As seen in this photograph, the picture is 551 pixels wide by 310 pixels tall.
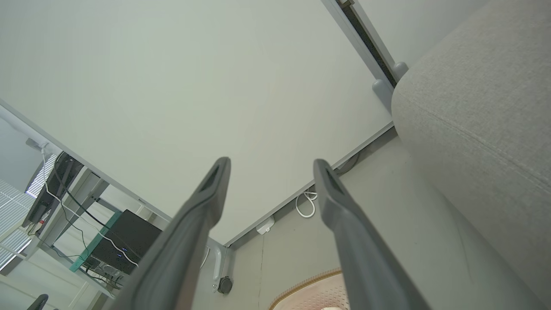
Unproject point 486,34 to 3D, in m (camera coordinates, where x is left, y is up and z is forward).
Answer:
(-0.303, 0.171, 0.279)

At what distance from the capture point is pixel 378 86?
677 millimetres

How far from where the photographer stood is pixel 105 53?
614 millimetres

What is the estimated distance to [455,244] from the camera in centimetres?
44.7

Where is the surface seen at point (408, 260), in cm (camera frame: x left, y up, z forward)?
(-32.6, -25.6, 49.4)

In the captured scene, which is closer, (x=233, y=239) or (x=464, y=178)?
(x=464, y=178)

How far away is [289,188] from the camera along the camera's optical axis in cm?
87.1

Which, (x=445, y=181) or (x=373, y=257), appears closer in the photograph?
(x=373, y=257)

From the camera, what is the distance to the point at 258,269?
2.795 ft

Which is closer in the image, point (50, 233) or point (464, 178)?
point (464, 178)

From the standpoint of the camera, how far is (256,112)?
71.4 cm

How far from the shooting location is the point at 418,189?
595 millimetres

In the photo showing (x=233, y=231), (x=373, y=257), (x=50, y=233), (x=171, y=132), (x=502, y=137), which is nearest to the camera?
(x=373, y=257)

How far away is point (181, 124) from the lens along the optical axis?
72.8 centimetres

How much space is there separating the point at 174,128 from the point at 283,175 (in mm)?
438

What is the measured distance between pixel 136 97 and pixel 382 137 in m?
0.91

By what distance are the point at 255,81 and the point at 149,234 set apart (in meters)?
1.97

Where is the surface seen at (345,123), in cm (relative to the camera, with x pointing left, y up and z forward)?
(-25.5, 10.8, 74.1)

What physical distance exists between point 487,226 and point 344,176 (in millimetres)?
585

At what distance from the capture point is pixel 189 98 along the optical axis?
687 millimetres

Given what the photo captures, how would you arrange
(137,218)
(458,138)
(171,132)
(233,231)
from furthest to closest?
1. (137,218)
2. (233,231)
3. (171,132)
4. (458,138)

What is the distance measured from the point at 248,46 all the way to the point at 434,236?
702 mm

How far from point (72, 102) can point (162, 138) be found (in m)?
0.31
